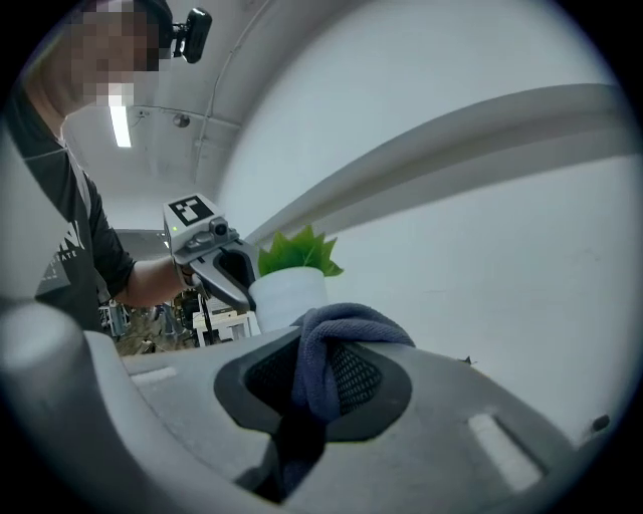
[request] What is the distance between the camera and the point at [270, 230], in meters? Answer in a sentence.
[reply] Along the camera's viewing axis, the point at [270, 230] is 1.014 m out.
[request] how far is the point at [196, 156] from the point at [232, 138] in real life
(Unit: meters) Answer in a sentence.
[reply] The distance of the point at [232, 138] from the point at [196, 156] is about 0.715 m.
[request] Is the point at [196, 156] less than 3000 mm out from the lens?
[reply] Yes.
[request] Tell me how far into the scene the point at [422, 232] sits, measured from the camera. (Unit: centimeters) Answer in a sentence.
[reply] In this image, the depth of the point at [422, 232] is roughly 42.8 cm.
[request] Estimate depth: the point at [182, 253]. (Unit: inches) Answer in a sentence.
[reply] From the lens, the point at [182, 253] is about 6.3 in away.
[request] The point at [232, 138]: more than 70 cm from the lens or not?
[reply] Yes.
